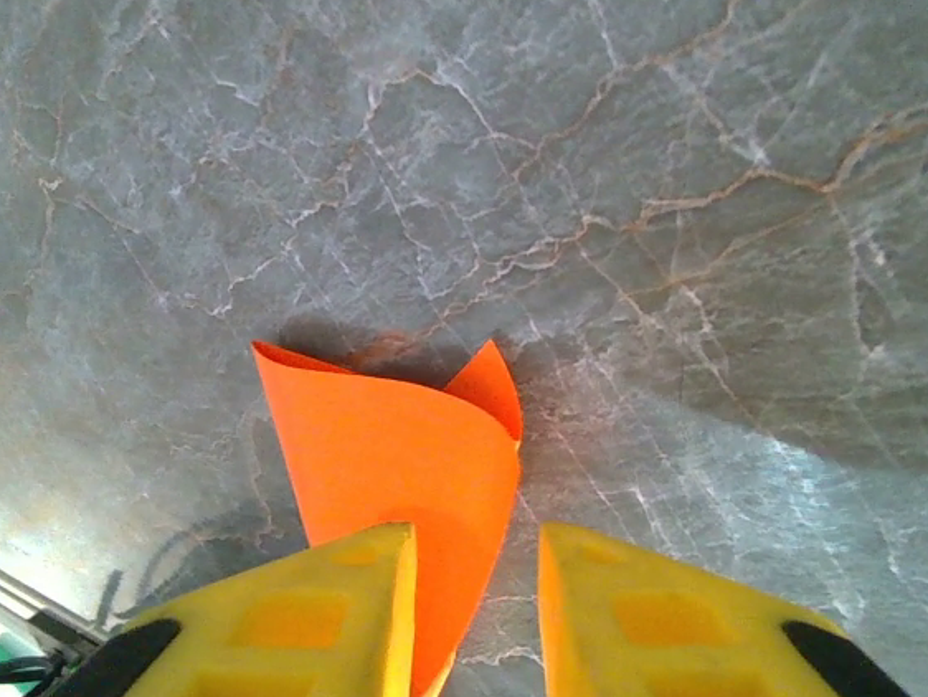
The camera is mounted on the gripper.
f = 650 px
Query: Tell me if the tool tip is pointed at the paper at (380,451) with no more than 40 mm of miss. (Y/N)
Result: Y
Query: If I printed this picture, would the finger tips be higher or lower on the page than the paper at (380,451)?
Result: The finger tips are lower in the picture.
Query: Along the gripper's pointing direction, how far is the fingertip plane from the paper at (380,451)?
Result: The paper at (380,451) is 41 mm ahead.
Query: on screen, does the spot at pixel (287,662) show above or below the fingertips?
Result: In the camera image, the spot at pixel (287,662) is below the fingertips.
